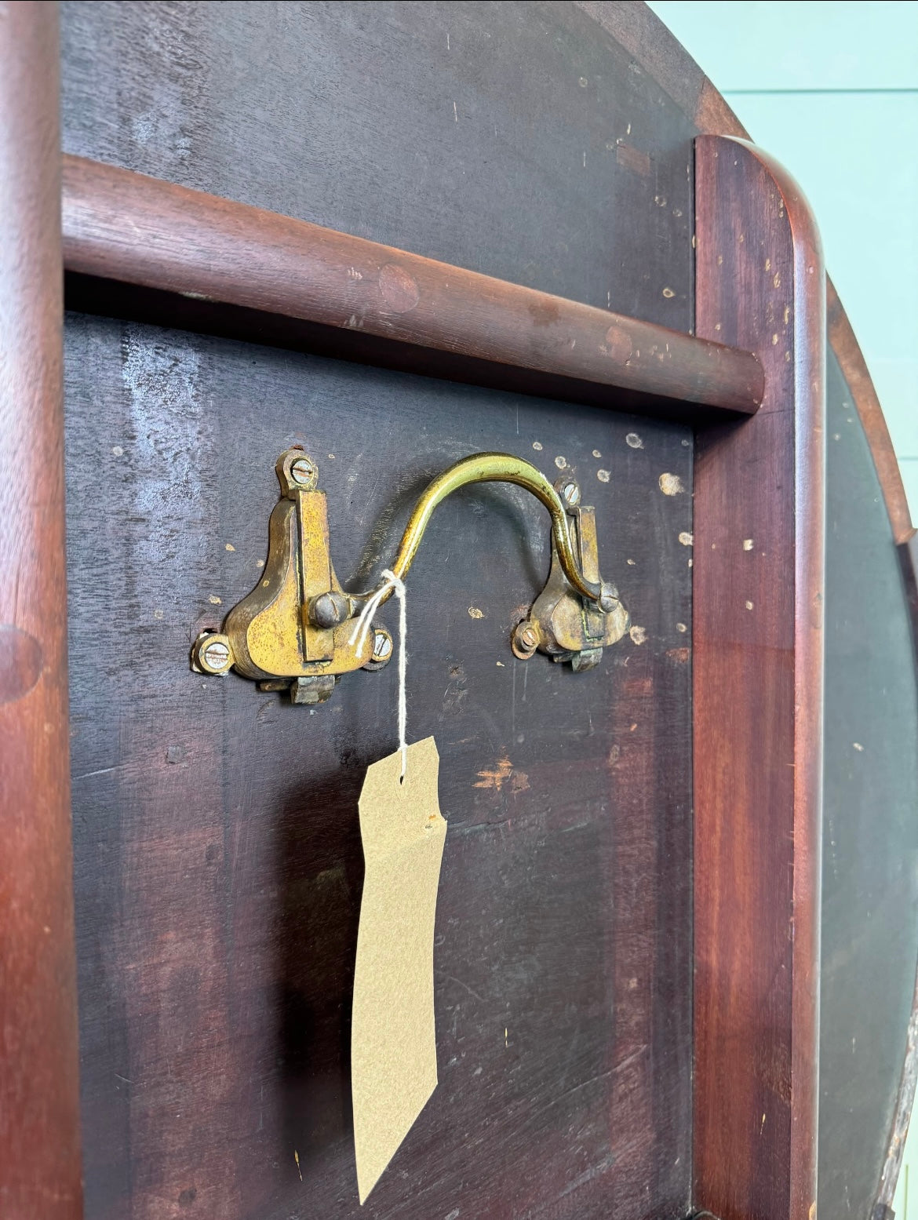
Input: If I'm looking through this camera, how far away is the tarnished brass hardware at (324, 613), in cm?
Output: 30.9 centimeters
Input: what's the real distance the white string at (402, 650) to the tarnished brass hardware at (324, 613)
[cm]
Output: 3.1 centimeters
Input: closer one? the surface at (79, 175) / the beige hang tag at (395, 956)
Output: The surface at (79, 175)
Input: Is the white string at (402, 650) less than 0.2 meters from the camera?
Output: No
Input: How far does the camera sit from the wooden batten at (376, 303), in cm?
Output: 30.1 centimeters
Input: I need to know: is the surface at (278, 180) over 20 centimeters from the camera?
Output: Yes
